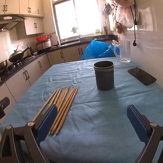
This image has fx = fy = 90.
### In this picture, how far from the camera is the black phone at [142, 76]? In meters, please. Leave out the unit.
0.393

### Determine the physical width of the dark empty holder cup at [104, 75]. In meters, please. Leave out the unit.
0.072

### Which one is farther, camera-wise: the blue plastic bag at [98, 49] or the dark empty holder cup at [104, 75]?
blue plastic bag

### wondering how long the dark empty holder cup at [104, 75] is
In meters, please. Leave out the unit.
0.127

